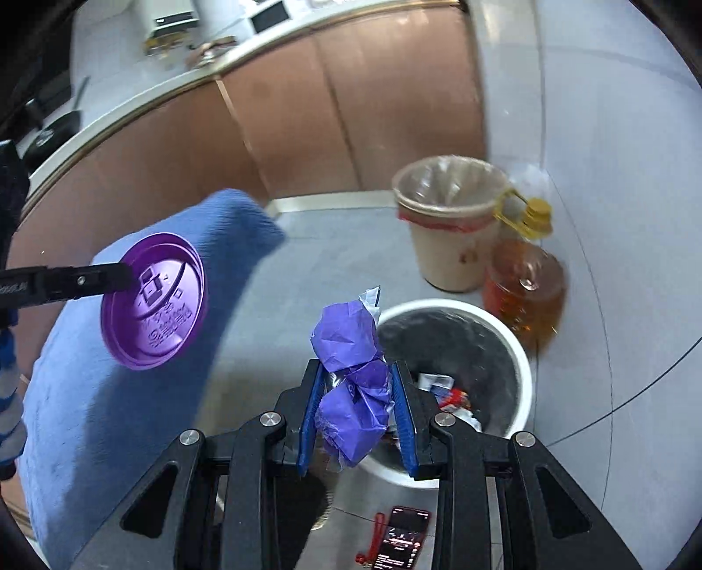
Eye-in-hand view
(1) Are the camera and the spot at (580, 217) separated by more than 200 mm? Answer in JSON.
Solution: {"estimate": true}
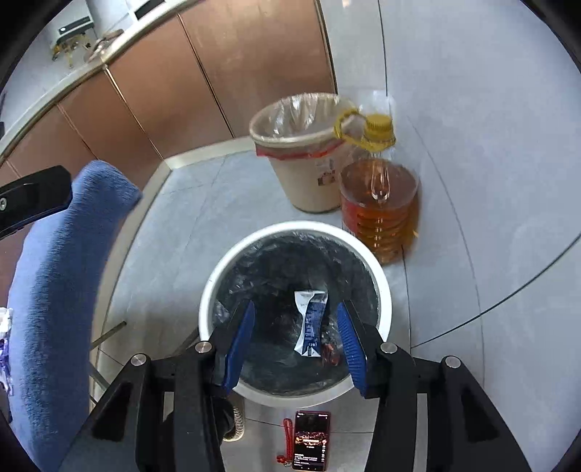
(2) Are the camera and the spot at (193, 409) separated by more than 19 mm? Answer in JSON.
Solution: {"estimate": true}
